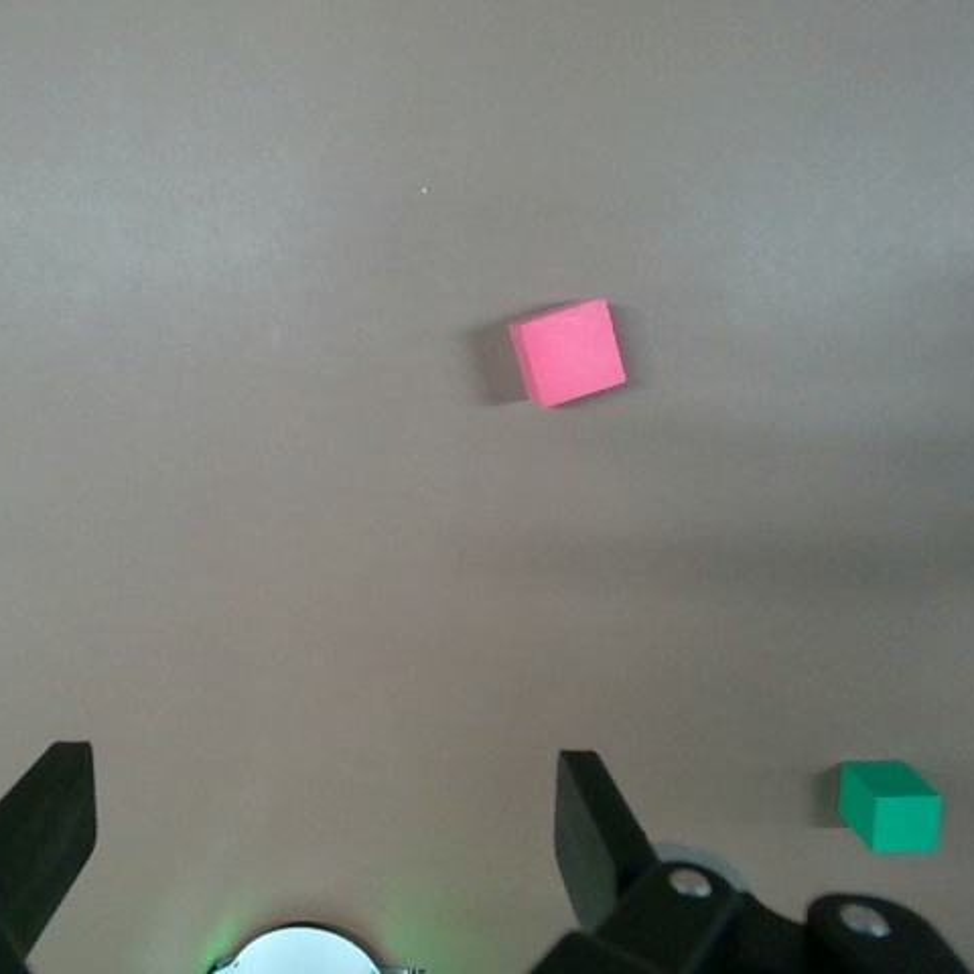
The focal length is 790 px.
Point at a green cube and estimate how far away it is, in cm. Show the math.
Pixel: (889, 806)
Endpoints: (889, 761), (889, 851)
Size in pixels = 851 - 761 = 90 px
Actual size ≈ 6.9 cm
Distance from the camera = focal length × actual size / size in pixels = 790 × 6.9 / 90 = 60.6 cm
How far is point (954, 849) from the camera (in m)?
0.665
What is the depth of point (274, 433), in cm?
60.9
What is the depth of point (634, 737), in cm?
65.4
